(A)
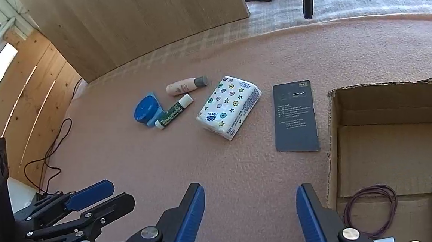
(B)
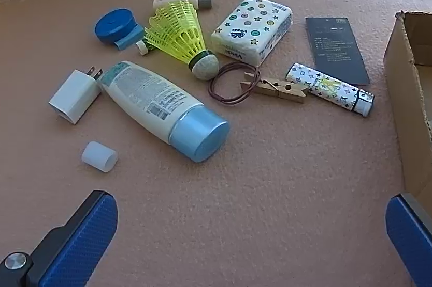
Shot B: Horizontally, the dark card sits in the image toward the right.
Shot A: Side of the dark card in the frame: right.
